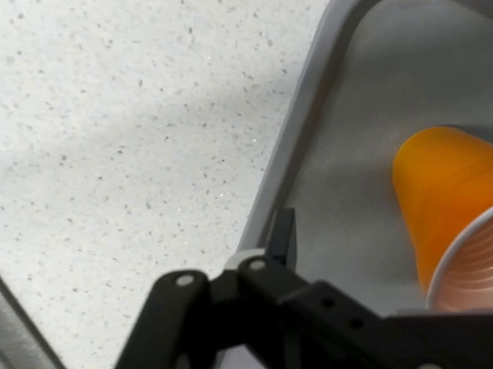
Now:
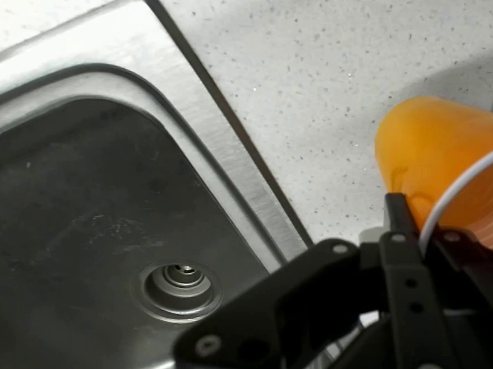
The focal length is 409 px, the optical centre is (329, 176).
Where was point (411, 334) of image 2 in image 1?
on the gripper
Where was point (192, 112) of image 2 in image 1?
out of view
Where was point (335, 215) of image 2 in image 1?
[58, 286]
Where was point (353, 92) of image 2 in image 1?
[67, 136]
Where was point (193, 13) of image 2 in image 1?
out of view
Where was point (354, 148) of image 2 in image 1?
[77, 206]
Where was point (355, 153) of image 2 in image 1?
[79, 213]
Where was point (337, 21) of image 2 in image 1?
[36, 45]
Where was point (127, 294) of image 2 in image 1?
out of view
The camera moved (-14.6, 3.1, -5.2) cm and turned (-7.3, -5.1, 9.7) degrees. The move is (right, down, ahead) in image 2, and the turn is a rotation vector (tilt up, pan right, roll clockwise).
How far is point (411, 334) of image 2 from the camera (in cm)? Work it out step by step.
Match in image 1: it moves with the camera, so can't triangulate
Depth ≈ 8.1 cm
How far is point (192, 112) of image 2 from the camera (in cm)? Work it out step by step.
Match in image 1: out of view, so can't triangulate
Depth ≈ 28.0 cm
